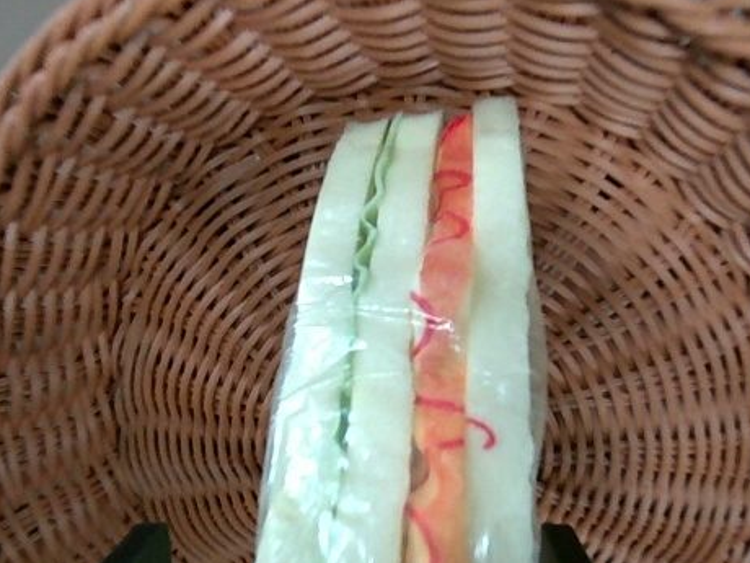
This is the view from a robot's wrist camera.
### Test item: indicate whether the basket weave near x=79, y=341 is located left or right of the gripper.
Left, I think.

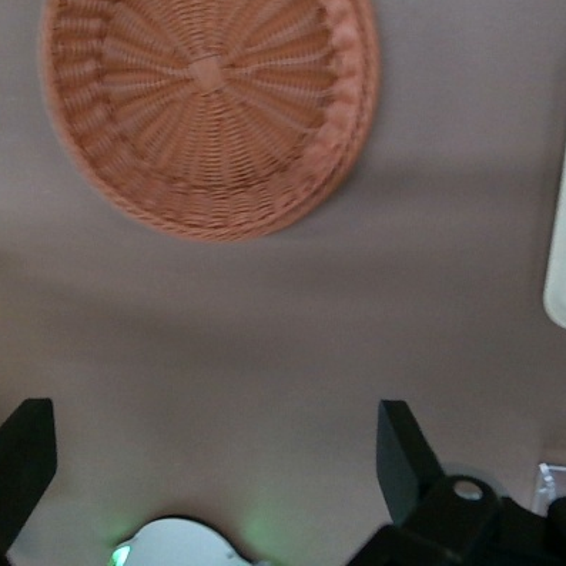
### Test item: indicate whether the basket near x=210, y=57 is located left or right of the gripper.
Left, I think.

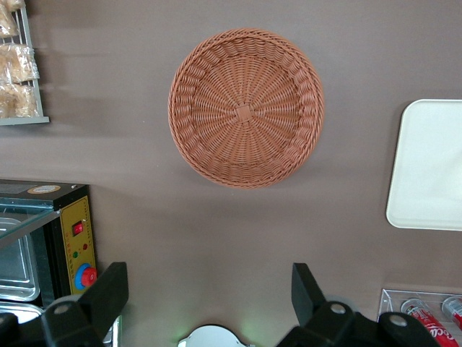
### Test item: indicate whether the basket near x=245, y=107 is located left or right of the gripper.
Right, I think.

